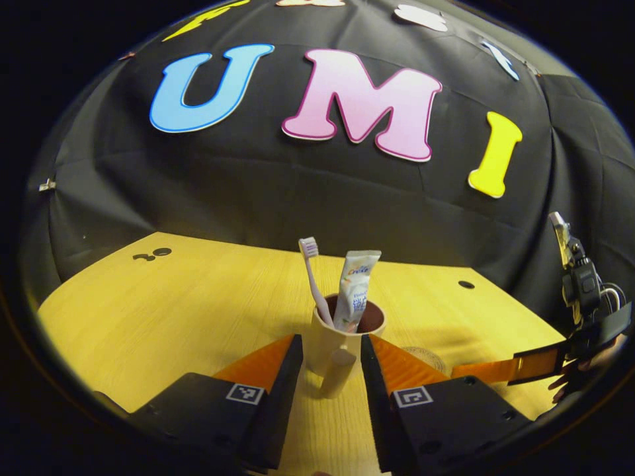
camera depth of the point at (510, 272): 0.599 metres
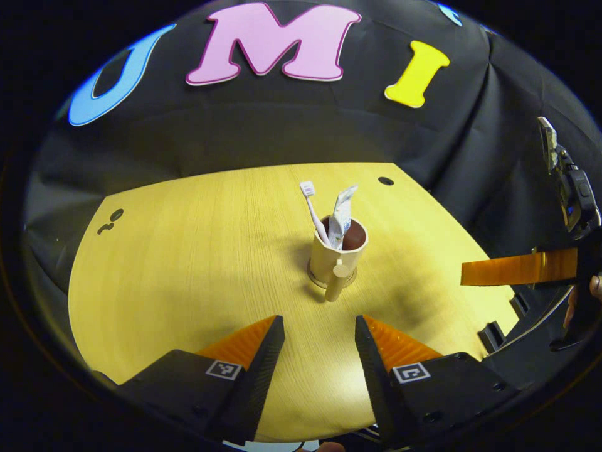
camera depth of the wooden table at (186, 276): 0.286 metres
